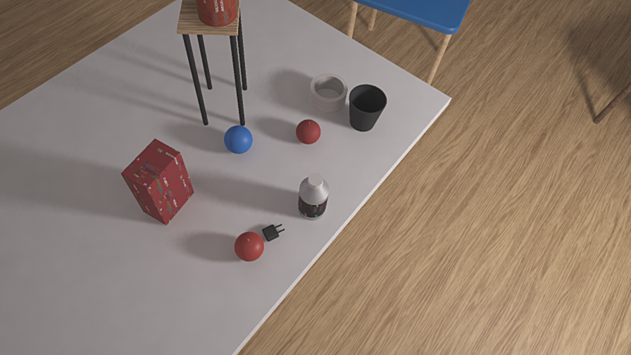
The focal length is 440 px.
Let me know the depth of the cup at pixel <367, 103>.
1.115 meters.

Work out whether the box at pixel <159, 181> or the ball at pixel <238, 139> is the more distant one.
The ball.

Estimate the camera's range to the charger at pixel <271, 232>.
0.937 meters.

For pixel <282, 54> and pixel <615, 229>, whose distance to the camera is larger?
Pixel <615, 229>.

